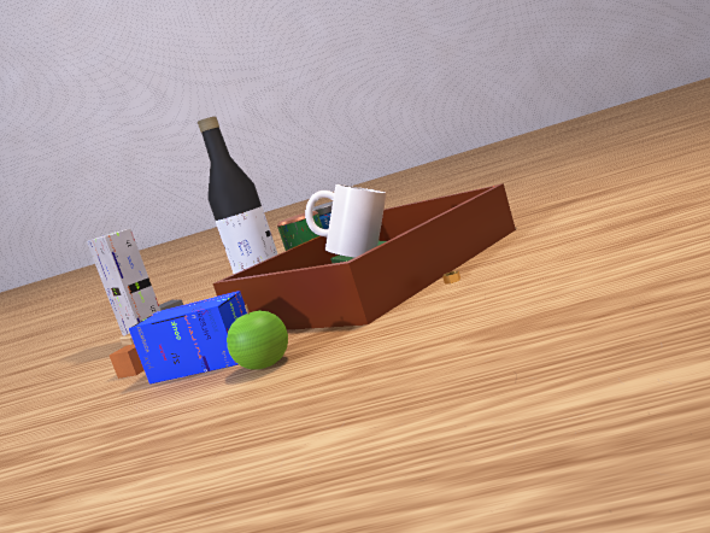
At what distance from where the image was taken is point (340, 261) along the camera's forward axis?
39.89 inches

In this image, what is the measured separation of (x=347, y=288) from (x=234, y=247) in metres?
0.321

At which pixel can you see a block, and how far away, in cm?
(127, 362), 86.8 cm

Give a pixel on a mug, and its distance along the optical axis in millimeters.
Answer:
(350,220), 896 millimeters

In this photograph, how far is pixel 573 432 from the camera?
15.61 inches

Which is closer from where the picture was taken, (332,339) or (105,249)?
(332,339)

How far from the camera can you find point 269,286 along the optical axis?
2.798 ft

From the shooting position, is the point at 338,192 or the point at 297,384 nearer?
the point at 297,384

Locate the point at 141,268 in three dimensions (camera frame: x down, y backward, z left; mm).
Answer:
(3, -1014, 322)

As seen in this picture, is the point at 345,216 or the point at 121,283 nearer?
the point at 345,216

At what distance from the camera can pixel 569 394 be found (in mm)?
445

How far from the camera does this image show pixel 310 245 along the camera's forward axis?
106.0cm

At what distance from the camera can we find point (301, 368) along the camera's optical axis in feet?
2.235

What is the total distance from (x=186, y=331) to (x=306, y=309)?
5.74 inches

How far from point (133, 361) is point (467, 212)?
19.37 inches

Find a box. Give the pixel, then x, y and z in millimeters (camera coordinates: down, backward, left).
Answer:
(187, 338), at (83, -774, 193)

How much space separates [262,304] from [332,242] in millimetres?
127

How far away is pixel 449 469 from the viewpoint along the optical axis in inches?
15.68

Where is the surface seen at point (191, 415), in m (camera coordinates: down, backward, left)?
(0.143, -0.643, 0.157)

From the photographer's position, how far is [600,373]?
0.462 meters
